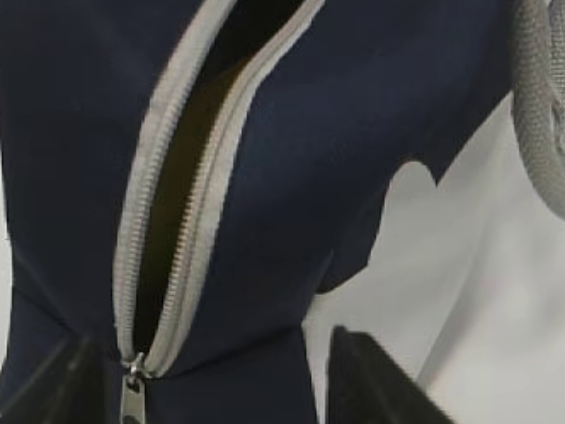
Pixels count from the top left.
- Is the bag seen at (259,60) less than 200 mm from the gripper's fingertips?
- yep
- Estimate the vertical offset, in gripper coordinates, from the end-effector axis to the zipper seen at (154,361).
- down by 58 mm
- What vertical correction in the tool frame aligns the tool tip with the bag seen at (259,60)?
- up by 21 mm
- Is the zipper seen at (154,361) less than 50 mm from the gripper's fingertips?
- nope
